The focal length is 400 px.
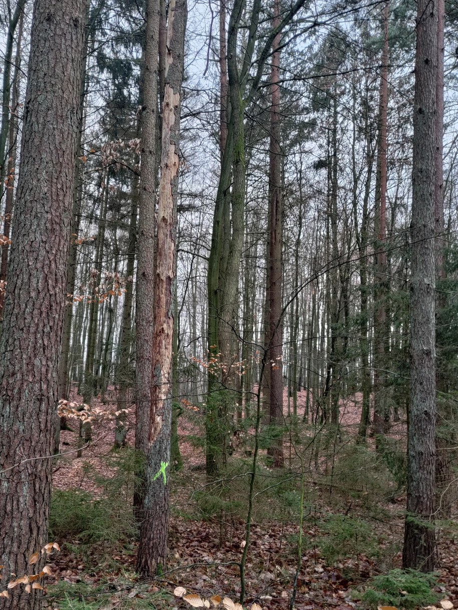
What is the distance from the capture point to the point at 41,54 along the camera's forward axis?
3.19m

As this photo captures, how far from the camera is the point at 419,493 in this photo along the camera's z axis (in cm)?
484

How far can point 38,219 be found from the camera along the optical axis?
307 cm

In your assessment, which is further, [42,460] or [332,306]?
[332,306]

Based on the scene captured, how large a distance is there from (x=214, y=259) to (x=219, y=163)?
5624 millimetres

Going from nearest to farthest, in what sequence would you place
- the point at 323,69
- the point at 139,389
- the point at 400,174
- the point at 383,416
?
the point at 139,389 → the point at 383,416 → the point at 323,69 → the point at 400,174

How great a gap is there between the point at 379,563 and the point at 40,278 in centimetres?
556

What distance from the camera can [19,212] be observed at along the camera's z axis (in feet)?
10.1

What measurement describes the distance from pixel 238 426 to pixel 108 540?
2.33 meters

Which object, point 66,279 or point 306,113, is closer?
point 66,279

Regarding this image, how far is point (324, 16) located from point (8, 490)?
27.1 ft

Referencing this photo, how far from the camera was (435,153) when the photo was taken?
5.55m

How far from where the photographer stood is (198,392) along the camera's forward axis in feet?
40.3

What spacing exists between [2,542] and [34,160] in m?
2.77

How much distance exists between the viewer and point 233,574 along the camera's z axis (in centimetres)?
521

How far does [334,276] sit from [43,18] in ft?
38.0

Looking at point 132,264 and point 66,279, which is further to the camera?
point 132,264

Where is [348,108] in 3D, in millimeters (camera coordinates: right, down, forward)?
(2107, -3467, 7070)

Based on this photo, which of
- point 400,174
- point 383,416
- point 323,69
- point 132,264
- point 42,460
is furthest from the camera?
point 400,174

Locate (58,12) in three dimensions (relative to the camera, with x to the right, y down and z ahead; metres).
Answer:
(-1.38, -2.36, 3.23)

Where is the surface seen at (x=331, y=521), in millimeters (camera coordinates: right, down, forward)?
(1383, 2932, 5414)

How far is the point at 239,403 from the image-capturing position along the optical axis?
7.27 meters

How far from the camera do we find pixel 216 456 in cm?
630
